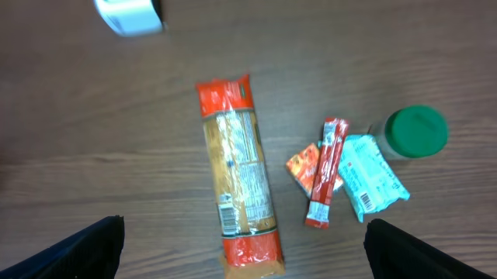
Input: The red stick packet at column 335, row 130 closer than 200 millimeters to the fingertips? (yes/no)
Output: no
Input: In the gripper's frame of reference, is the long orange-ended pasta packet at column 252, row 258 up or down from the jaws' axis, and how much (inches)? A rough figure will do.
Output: Shift 9 inches down.
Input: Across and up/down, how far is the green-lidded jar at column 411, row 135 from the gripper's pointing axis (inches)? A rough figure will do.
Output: You'd move 8 inches right and 2 inches down.
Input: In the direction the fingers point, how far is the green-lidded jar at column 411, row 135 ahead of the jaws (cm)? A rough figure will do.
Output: The green-lidded jar at column 411, row 135: 21 centimeters.
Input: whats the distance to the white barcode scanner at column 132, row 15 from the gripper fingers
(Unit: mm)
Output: roughly 440 millimeters
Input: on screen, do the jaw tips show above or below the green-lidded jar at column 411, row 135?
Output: The jaw tips appear below the green-lidded jar at column 411, row 135 in the image.
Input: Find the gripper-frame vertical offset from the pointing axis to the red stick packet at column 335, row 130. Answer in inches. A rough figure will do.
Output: It's 3 inches down.
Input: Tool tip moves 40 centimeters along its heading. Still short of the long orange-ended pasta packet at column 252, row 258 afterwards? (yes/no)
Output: no
